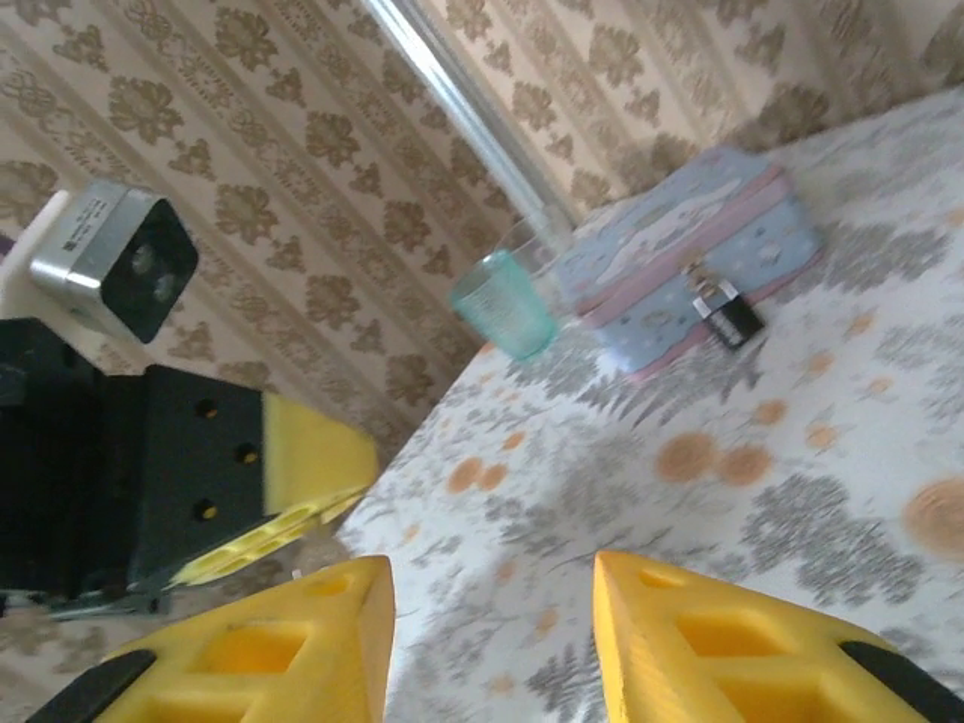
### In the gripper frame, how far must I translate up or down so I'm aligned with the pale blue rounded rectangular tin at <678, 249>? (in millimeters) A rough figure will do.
Down 31 mm

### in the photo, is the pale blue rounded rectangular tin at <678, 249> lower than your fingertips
No

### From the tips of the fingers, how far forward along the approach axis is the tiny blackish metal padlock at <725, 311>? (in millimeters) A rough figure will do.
315 mm

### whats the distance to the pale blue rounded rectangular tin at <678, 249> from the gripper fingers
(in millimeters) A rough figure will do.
361 mm

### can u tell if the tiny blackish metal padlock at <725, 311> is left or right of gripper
Right

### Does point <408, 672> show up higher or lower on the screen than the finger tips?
Lower

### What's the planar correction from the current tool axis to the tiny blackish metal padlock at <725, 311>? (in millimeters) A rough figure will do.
Right 168 mm / down 70 mm

